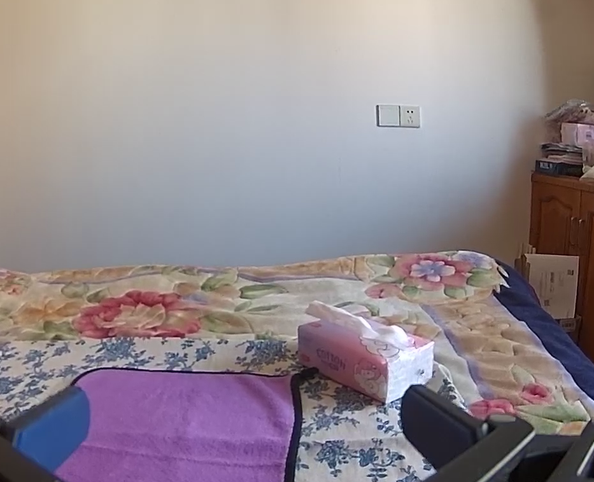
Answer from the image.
How far away does pixel 28,14 sit from the point where this was shot (metres)? Leave out the unit.
Answer: 1.66
Pixel 360,279 — depth (metres)? Leave out the unit.
Answer: 1.03
Checking: how far is pixel 9,219 from my camera right now (metres)? Leave out the unit.
Answer: 1.84
Any idea how far pixel 360,279 is from pixel 183,333 (metres)? Leave out the unit.
Answer: 0.42
Need the farther of pixel 262,61 and pixel 183,333 from the camera.
Answer: pixel 262,61
Measure the straight-line distance from pixel 28,14 to pixel 9,219. Measure in metres. Leave out the unit.
Answer: 0.94
